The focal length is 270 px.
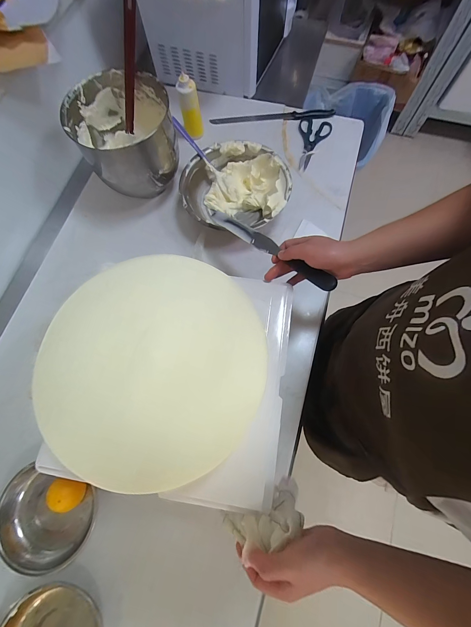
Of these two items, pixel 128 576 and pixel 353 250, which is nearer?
pixel 353 250

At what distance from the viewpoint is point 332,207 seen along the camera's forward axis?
0.716m

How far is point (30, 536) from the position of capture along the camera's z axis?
0.499 meters

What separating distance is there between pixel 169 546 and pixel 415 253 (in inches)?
26.83

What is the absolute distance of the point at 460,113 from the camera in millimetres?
1422

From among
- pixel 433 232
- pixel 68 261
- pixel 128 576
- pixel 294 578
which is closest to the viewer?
pixel 294 578

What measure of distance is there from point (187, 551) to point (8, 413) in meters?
0.494

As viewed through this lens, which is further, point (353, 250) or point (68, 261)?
point (68, 261)

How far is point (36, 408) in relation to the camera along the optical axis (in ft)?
1.091

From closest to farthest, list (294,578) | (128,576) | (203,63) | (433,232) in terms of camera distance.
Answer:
(294,578)
(433,232)
(128,576)
(203,63)

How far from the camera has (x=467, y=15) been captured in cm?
132.3

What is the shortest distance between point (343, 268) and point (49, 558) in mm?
721

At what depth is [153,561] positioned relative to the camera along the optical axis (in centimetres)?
51.7

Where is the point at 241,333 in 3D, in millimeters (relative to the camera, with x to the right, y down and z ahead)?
(8, 28, 386)

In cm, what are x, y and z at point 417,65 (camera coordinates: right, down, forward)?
(90.8, -123.7, 135.3)

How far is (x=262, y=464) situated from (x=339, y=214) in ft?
2.043

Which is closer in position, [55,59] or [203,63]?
[55,59]

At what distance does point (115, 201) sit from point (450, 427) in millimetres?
806

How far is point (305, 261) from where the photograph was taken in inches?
17.78

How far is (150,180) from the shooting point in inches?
24.35

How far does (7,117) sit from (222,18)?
548 millimetres

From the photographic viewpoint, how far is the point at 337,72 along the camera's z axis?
1.458m

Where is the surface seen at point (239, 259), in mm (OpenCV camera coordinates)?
(9, -135, 673)
